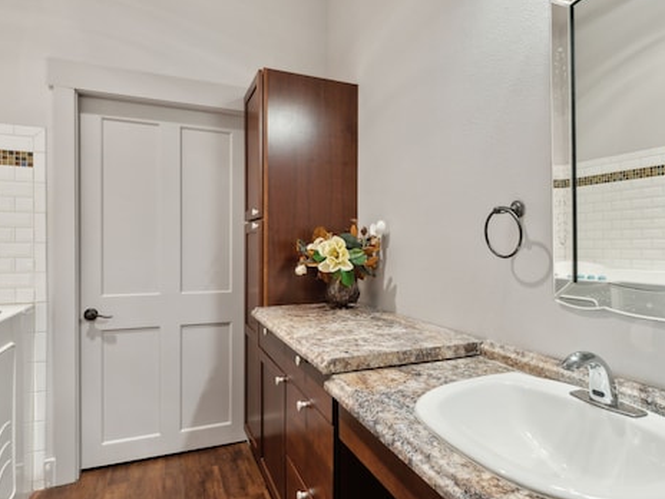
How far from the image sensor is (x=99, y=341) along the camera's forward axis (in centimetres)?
249

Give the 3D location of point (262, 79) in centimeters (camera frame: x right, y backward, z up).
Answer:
(-34, -218, 84)

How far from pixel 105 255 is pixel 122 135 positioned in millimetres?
681

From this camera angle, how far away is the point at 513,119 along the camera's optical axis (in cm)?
128

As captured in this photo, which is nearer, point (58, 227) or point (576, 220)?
point (576, 220)

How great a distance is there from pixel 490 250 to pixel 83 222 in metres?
2.15

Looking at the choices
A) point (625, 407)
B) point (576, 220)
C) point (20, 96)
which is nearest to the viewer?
point (625, 407)

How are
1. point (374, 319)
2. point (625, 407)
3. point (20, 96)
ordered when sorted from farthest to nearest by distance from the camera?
point (20, 96)
point (374, 319)
point (625, 407)

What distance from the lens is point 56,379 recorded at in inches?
91.2

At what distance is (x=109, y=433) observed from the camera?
251 cm

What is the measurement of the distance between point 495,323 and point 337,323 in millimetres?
617

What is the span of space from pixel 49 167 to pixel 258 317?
1.35 metres

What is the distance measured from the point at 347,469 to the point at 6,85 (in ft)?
7.90

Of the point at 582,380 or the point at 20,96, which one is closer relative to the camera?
the point at 582,380

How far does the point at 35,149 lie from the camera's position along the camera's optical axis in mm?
2278

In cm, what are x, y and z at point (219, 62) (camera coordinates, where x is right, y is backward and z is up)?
(-66, -261, 111)

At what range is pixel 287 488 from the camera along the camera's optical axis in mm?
1657

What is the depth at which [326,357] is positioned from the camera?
3.91 ft

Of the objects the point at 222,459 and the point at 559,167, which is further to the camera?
the point at 222,459

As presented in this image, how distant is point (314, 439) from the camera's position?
132cm

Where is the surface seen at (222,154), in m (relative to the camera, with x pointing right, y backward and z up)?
(-0.67, -2.72, 0.59)

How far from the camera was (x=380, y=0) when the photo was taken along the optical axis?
2.13 m

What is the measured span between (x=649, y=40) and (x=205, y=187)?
230 cm
